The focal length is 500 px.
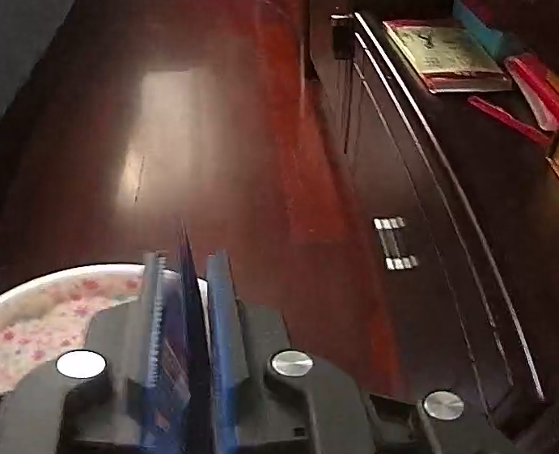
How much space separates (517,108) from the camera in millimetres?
514

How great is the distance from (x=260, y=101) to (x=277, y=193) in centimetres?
32.2

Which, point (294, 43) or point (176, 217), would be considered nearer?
point (176, 217)

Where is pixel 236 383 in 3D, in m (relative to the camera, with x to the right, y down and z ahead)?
(-0.006, 0.027, 0.082)

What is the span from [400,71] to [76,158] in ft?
2.437

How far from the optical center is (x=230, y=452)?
74 mm

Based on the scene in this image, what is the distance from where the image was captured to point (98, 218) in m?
0.894

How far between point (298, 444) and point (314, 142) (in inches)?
39.45

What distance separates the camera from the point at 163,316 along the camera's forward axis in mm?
99

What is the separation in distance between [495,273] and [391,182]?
0.275 meters

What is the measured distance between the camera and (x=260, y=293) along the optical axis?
0.791 metres

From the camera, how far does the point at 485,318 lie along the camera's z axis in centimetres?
37.1

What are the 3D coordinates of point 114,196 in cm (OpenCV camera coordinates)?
(-32.3, -5.7, 93.7)

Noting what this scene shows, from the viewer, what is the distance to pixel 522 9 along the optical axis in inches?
10.48

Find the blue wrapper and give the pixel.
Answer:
(181, 362)

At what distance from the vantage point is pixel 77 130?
3.539 feet

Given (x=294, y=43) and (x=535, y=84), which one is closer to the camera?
(x=535, y=84)

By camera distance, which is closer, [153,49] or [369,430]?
[369,430]
